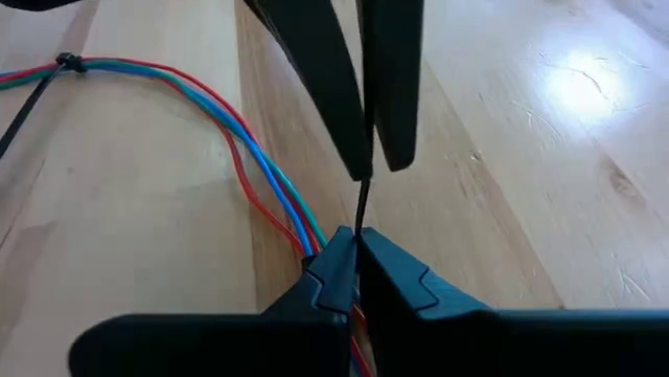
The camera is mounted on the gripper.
Determine whether point (x=218, y=254) is located at a distance greater than 200 millimeters from the camera. (Y/N)
N
Camera distance of point (x=364, y=356)? Use a full sentence.
The photo places point (x=364, y=356) at a depth of 98 millimeters.
So how far away from us is the wooden table @ (x=544, y=157) in this picture? Use a full sentence.
The estimated depth of the wooden table @ (x=544, y=157) from the camera is 127 millimeters.
How far would I have to move to get from point (x=218, y=254) to point (x=629, y=240) in a straight line? Use a full sentence.
A straight line from point (x=218, y=254) to point (x=629, y=240) would be 136 millimeters long.
Under 300 millimeters from the camera, point (x=629, y=240)? (Y/N)
Y
Where along the depth axis is point (x=65, y=114), counting from the camera? Use a full sentence.
Point (x=65, y=114) lies at roughly 162 millimeters from the camera.
